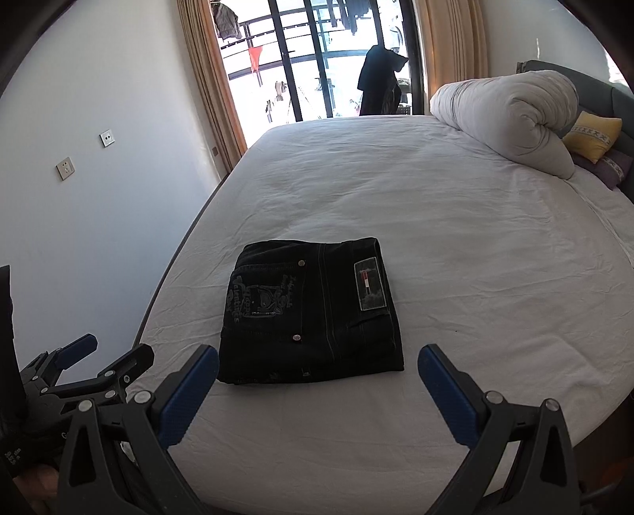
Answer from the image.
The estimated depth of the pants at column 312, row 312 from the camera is 331 mm.
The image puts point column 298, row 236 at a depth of 530 mm.
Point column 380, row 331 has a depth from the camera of 298 mm.
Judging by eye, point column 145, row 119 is 1089 mm from the camera.
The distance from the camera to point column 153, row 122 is 1173 mm.
